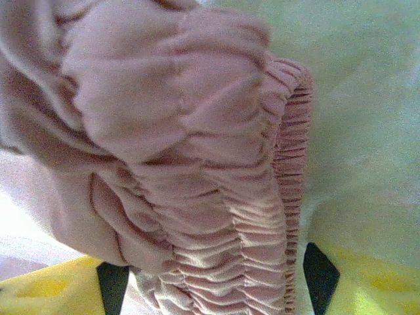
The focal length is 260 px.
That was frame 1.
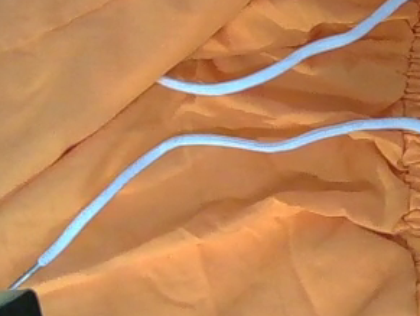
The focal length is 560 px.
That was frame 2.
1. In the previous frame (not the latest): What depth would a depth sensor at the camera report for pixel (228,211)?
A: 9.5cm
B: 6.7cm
B
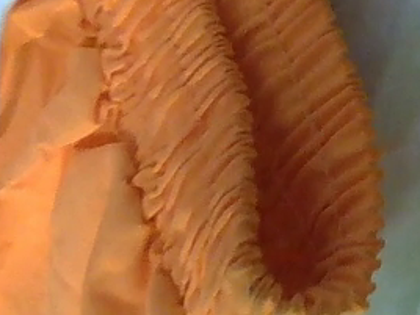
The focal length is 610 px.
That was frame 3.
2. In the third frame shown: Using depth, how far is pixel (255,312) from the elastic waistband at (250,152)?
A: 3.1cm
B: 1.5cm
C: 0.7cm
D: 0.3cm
A
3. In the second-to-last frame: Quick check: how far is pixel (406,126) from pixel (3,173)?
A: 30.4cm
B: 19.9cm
B
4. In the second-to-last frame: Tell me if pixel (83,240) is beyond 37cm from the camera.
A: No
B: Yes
A
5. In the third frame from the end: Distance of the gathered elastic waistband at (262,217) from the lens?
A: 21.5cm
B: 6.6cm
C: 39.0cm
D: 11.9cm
B
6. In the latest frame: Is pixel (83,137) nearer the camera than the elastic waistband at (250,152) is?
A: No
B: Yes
A
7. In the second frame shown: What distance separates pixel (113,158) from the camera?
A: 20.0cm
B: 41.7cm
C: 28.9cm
C
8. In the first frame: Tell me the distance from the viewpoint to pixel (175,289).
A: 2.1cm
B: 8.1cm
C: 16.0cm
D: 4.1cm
B
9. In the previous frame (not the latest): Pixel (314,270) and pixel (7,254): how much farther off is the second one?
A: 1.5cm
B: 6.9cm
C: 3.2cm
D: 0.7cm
B
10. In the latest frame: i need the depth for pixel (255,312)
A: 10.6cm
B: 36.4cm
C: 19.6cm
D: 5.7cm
A
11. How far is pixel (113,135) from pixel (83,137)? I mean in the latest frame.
1.0cm
